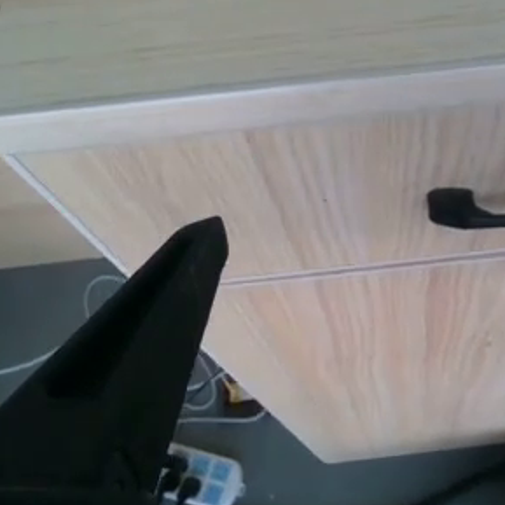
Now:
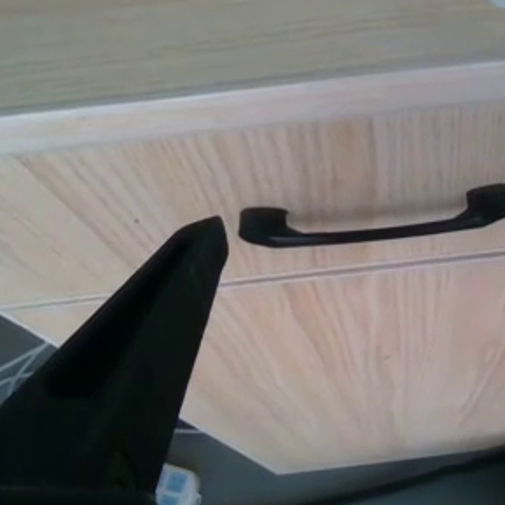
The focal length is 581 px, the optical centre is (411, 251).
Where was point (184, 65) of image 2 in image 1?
[436, 38]
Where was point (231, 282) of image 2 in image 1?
[383, 265]
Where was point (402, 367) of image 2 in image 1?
[498, 355]
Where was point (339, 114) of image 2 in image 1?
out of view
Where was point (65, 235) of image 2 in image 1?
[251, 215]
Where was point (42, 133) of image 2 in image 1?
[287, 108]
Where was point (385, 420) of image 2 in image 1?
[453, 408]
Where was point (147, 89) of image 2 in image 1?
[404, 63]
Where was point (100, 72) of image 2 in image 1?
[351, 44]
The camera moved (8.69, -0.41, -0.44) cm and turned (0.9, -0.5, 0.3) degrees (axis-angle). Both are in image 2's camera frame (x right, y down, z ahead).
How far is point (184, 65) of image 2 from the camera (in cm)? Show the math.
In image 1: (436, 38)
Lens distortion: small
Without the rotation = (436, 38) rotated by (-0.9, 0.5, -0.3) degrees = (440, 48)
Shift in x = 440 - 184 = 256 px
Pixels from centre = 440 - 411 = 29 px
Depth = (focal length × move right - pixels from centre × move ahead) / shift = (581 × 8.69 - 29 × (-0.44)) / 256 = (5048.89 - (-12.76)) / 256 = 5061.65 / 256 = 19.8 cm
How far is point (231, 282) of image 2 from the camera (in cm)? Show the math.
In image 1: (383, 265)
Lens distortion: small
Without the rotation = (383, 265) rotated by (-0.9, 0.5, -0.3) degrees = (388, 274)
Shift in x = 388 - 231 = 157 px
Pixels from centre = 388 - 411 = -23 px
Depth = (focal length × move right - pixels from centre × move ahead) / shift = (581 × 8.69 - (-23) × (-0.44)) / 157 = (5048.89 - 10.12) / 157 = 5038.77 / 157 = 32.1 cm
